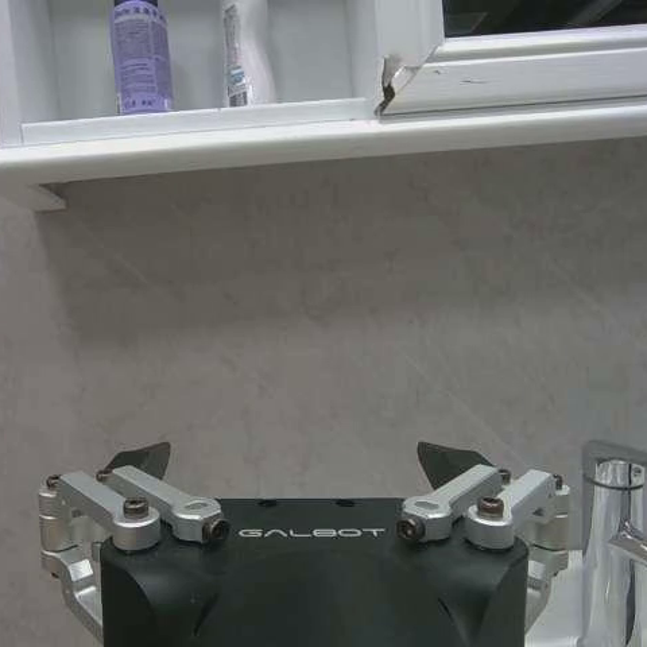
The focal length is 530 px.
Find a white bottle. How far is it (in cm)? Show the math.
Position in the image: (240, 84)
Edges: (225, 53), (267, 52)
Size in the image = sqrt((267 - 225)^2 + (53 - 52)^2) = 42 px
Actual size ≈ 3.5 cm
Depth = focal length * actual size / size in the image = 530 * 3.5 / 42 = 44.2 cm
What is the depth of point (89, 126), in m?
0.382
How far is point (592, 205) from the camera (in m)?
0.502
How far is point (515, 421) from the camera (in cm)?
50.8
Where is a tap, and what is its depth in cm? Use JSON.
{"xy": [618, 545], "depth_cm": 41.3}
